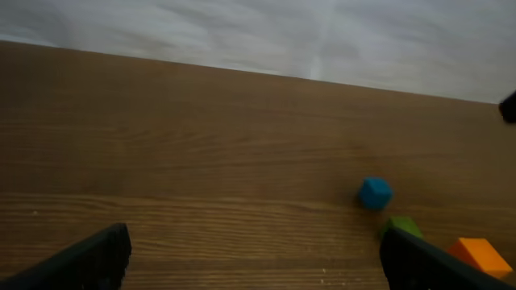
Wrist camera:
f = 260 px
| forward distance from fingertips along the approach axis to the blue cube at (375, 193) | 8 inches |
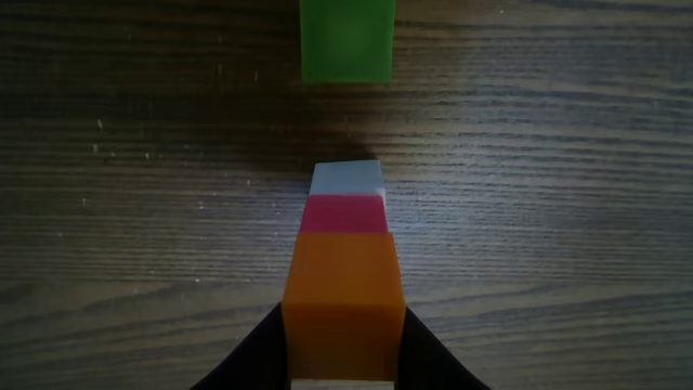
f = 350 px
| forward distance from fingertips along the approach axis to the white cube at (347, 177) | 2 inches |
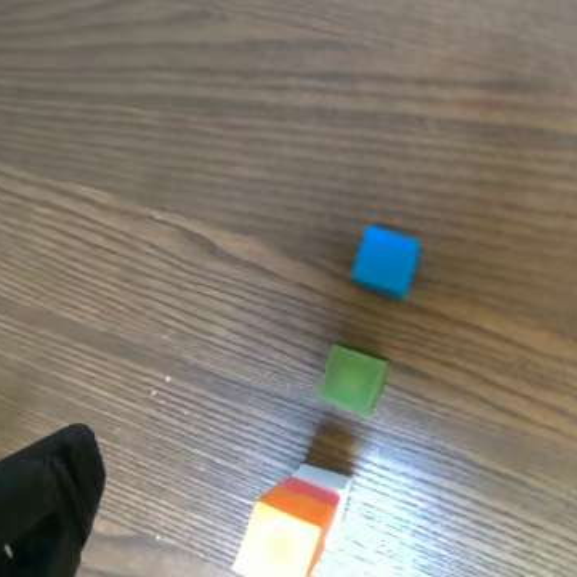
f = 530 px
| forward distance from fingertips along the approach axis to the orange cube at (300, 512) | 2 inches |
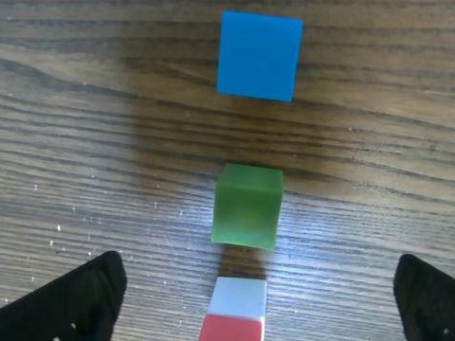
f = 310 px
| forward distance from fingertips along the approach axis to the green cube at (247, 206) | 1 inch |
